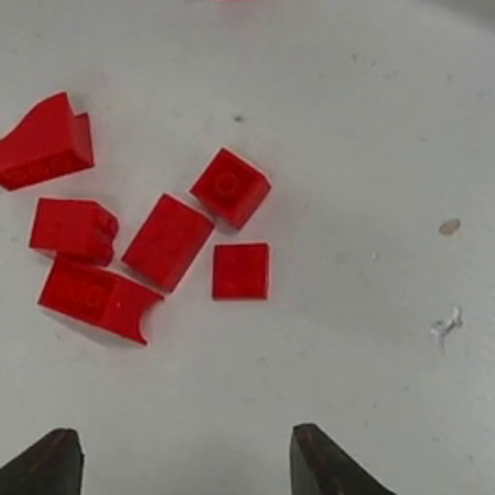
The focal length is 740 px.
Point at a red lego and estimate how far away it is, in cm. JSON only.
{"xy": [176, 230], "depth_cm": 21.2}
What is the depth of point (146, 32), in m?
0.235
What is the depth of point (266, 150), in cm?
21.6
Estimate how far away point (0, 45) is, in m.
0.252
